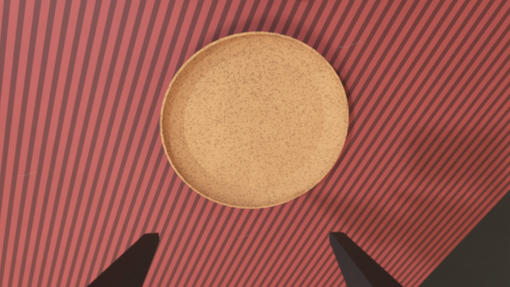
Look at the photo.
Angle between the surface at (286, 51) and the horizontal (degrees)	29
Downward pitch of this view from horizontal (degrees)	65
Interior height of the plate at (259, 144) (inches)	0.4
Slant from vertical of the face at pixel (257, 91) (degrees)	90
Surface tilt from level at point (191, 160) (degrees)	25
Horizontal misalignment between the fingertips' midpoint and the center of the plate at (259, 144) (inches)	0.7
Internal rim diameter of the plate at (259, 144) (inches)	5.6
